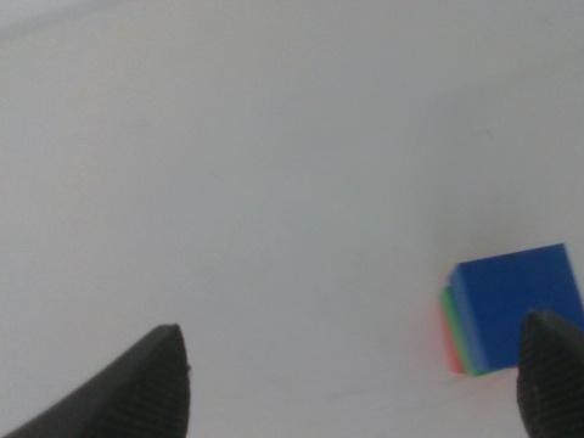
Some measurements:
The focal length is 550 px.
Tell me whether the jaws would still fall short of the blue cube at (x=521, y=296) once pushed 10 inches along their axis.
[a] Yes
[b] No
[b]
Is the blue cube at (x=521, y=296) left or right of the gripper, and by how much?
[a] left: 3.1 inches
[b] right: 3.1 inches
[b]
